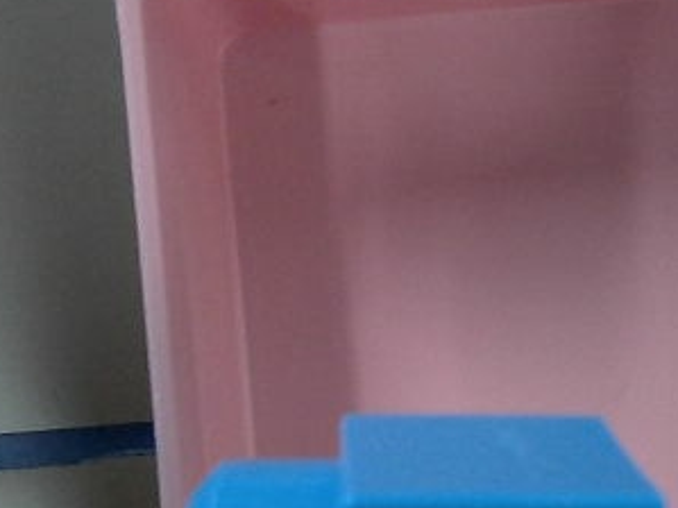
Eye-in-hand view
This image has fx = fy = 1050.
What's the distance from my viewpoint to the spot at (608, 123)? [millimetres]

Approximately 291 mm

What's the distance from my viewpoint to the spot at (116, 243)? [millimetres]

Approximately 291 mm

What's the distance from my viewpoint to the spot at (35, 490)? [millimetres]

Approximately 295 mm

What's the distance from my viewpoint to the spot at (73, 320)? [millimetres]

Approximately 292 mm

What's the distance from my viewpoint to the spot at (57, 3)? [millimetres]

Approximately 287 mm

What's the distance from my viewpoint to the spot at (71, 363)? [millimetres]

Approximately 293 mm

